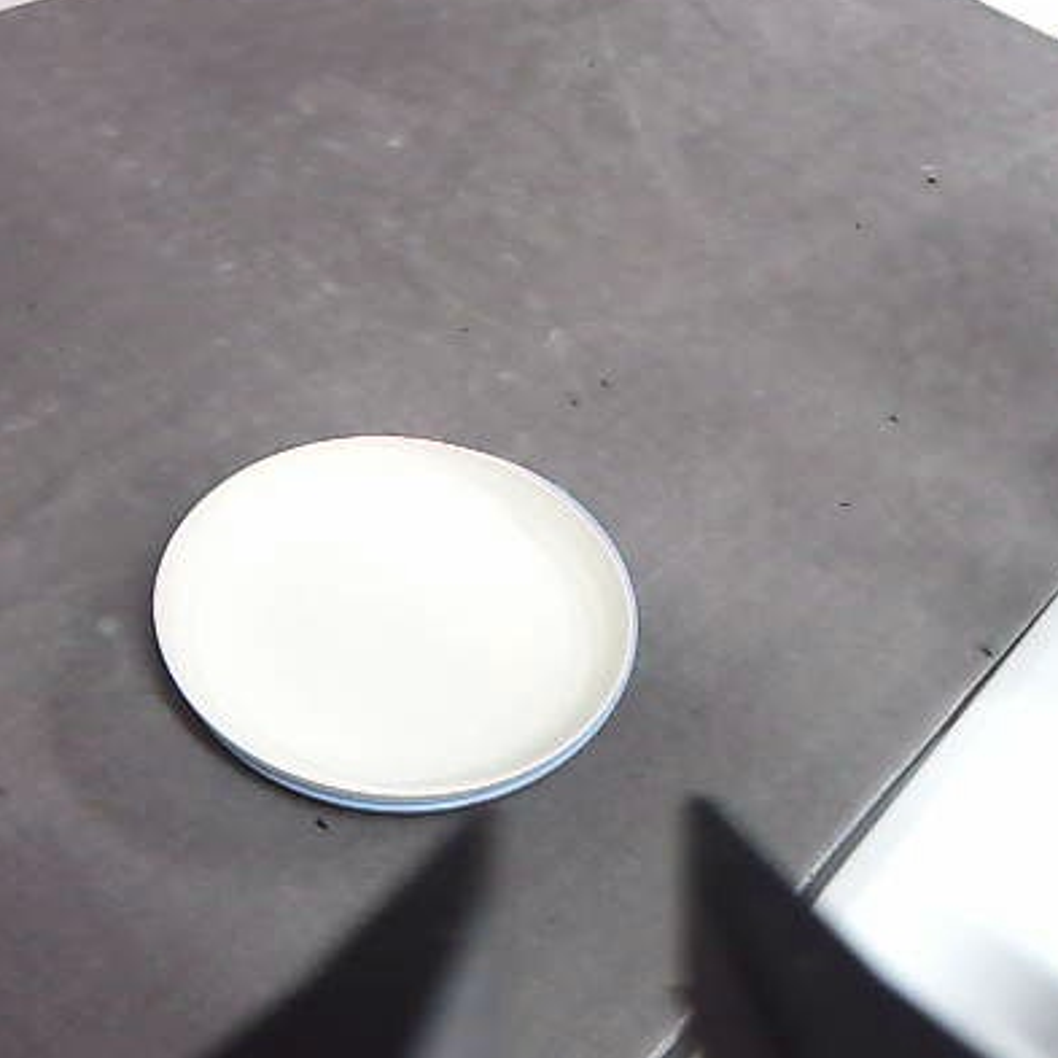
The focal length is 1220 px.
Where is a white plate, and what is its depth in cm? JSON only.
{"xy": [391, 617], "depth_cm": 54.7}
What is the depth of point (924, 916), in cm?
49.5
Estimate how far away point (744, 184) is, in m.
0.828
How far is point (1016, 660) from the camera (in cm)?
58.9
